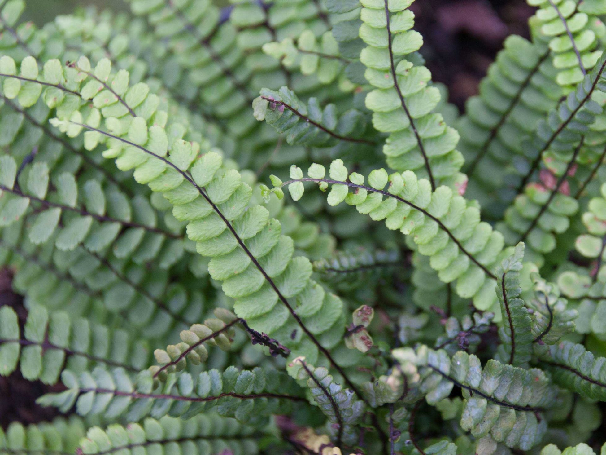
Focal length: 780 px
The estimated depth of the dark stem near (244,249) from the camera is twenty-one centimetres.
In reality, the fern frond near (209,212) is two centimetres wide.
